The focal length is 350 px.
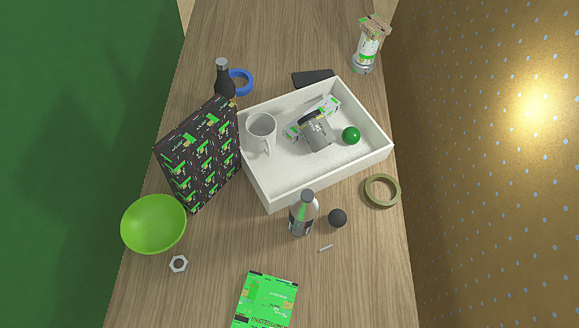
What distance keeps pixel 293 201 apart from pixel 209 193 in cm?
24.9

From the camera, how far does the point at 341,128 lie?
3.604 ft

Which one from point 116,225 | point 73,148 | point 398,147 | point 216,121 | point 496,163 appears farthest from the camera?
point 398,147

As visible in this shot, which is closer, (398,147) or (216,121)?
(216,121)

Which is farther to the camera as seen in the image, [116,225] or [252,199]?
[116,225]

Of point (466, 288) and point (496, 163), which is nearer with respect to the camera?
point (496, 163)

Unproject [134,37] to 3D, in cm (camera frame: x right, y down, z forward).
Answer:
(-53.0, -43.4, 119.2)

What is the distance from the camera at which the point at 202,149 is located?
758mm

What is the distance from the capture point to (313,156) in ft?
3.399

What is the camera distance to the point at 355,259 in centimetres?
88.9

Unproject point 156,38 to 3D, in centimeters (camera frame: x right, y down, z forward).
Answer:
(-53.4, -50.4, 139.9)

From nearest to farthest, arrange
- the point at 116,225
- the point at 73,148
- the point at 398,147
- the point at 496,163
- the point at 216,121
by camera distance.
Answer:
the point at 216,121, the point at 496,163, the point at 73,148, the point at 116,225, the point at 398,147

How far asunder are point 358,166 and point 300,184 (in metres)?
0.174

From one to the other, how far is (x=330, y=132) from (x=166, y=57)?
0.939 meters

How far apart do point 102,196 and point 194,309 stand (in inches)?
18.90

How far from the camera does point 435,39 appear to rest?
3.864 ft

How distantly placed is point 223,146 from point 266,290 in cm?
35.5

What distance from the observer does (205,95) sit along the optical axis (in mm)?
1132

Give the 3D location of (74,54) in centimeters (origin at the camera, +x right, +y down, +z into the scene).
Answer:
(-52.6, -26.8, 85.0)

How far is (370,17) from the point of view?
1112 mm

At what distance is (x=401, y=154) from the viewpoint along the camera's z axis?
4.650ft

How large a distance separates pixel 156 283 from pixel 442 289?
791 millimetres

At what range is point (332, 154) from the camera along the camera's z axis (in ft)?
3.431
